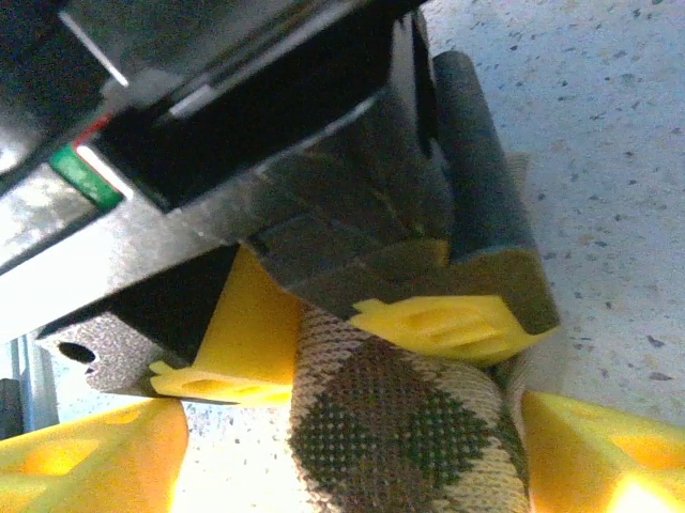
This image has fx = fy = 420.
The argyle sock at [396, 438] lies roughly 1.0 inches from the fingertips.
